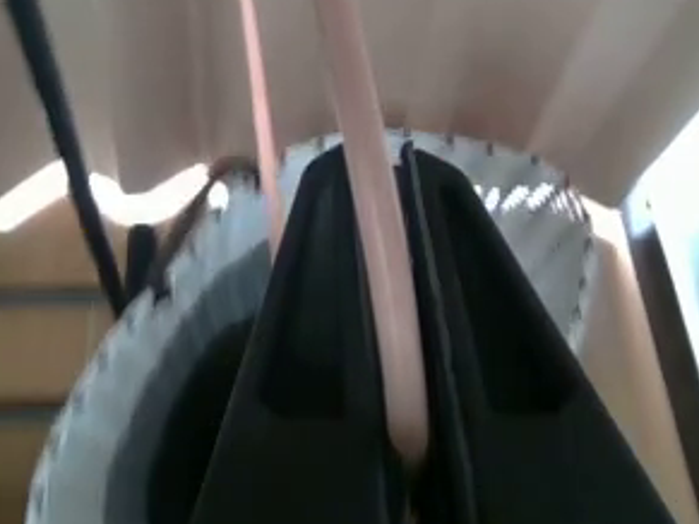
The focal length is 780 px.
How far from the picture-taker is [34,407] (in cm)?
99.8

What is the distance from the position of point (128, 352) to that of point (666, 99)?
75.1cm

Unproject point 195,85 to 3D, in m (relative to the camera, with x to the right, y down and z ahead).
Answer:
(-0.186, -0.213, 0.935)

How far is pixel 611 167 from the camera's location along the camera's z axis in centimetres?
114.4

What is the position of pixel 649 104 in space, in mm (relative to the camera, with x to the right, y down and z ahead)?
(389, -205, 1019)

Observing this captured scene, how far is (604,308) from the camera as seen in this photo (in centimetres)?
115.4

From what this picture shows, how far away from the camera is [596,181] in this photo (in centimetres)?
118.3

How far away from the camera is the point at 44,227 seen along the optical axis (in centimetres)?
108.7

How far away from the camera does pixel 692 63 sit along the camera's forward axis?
0.94 metres

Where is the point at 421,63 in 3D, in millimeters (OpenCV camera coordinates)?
(87, -240, 942)

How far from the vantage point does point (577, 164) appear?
116.3 cm

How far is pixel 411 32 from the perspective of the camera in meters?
0.89

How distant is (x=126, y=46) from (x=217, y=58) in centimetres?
10.3

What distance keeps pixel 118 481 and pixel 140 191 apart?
0.53 metres

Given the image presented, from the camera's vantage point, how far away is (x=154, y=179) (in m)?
1.09
